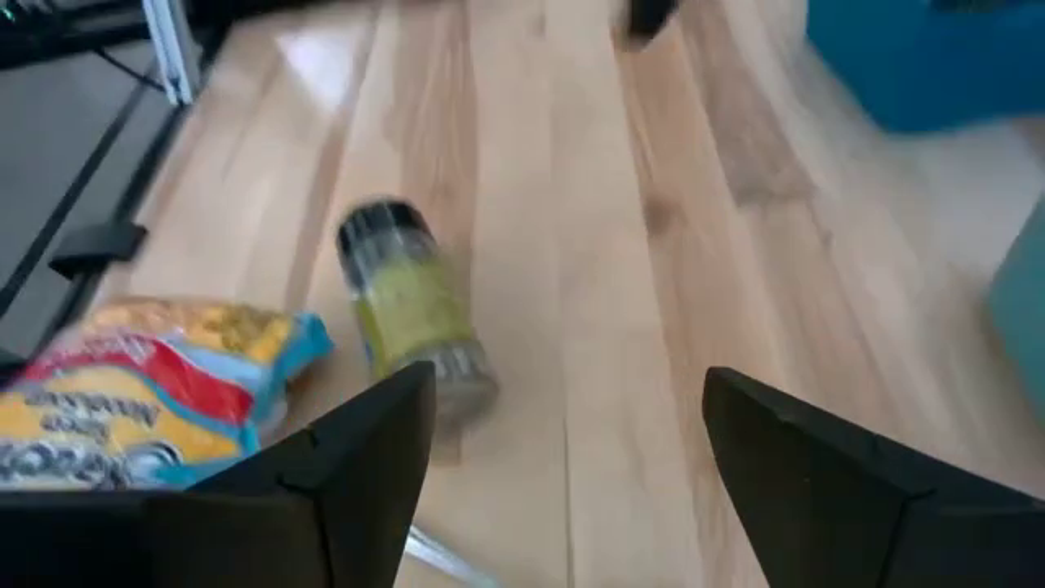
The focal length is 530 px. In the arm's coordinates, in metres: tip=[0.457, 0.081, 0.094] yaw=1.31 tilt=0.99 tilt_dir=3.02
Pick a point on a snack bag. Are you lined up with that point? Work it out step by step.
Snack bag: pixel (139, 392)
Spot straight below the gripper: (609, 509)
Offset right in the picture ≈ -0.176 m
Offset up in the picture ≈ 0.040 m
Picture right, in the arm's axes = (cos(yaw), sin(yaw)) = (cos(1.31), sin(1.31)) = (0.258, 0.966)
Picture up, in the arm's axes = (-sin(yaw), cos(yaw)) = (-0.966, 0.258)
Move = offset right × picture right + offset up × picture up = -0.176 × (0.258, 0.966) + 0.040 × (-0.966, 0.258) = (-0.084, -0.160) m
New position = tip + move = (0.457, 0.081) + (-0.084, -0.160) = (0.373, -0.079) m
Length of the move = √((-0.084)² + (-0.160)²) = 0.181 m
Lined up (within 0.02 m)? 0.181 ≥ 0.02, so no
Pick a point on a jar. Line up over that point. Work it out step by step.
Jar: pixel (405, 307)
Spot straight below the gripper: (609, 509)
Offset right in the picture ≈ -0.070 m
Offset up in the picture ≈ 0.068 m
Picture right, in the arm's axes = (cos(yaw), sin(yaw)) = (cos(1.31), sin(1.31)) = (0.258, 0.966)
Picture up, in the arm's axes = (-sin(yaw), cos(yaw)) = (-0.966, 0.258)
Move = offset right × picture right + offset up × picture up = -0.070 × (0.258, 0.966) + 0.068 × (-0.966, 0.258) = (-0.084, -0.050) m
New position = tip + move = (0.457, 0.081) + (-0.084, -0.050) = (0.373, 0.031) m
Length of the move = √((-0.084)² + (-0.050)²) = 0.098 m
Lined up before the move (within 0.02 m)? 0.098 ≥ 0.02, so no
